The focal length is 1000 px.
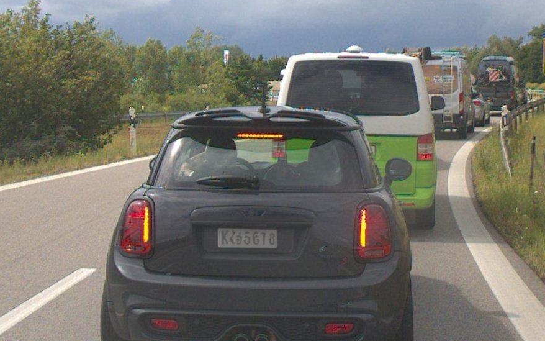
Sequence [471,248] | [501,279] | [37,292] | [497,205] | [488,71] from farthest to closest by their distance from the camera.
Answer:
[488,71], [497,205], [471,248], [501,279], [37,292]

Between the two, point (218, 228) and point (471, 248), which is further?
point (471, 248)

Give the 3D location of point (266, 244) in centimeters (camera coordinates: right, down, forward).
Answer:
(-3, 36, 528)

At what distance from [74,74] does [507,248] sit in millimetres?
25431

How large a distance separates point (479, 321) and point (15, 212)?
7788 mm

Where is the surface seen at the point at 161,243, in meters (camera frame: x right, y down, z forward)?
(-0.58, 0.35, 5.23)

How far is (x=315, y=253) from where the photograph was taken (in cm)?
524

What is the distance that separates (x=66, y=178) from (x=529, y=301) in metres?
11.7

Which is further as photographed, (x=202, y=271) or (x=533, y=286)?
(x=533, y=286)

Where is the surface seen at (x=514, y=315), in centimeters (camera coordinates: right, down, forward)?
(170, 96, 708)

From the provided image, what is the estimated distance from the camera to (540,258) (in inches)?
372

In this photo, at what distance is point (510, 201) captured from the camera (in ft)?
43.2

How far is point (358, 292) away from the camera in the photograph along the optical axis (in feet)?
17.1

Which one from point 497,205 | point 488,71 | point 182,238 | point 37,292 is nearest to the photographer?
point 182,238

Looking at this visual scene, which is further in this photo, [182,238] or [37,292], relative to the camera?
[37,292]

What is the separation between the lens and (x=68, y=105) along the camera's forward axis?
1220 inches

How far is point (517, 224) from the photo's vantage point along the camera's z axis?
11696mm

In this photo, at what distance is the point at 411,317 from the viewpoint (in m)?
5.24

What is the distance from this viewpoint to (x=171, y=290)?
206 inches

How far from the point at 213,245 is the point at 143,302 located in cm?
50

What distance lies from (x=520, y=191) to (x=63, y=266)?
7.16 meters

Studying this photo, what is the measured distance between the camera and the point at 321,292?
5.20m

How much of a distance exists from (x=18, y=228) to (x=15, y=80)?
1853 cm
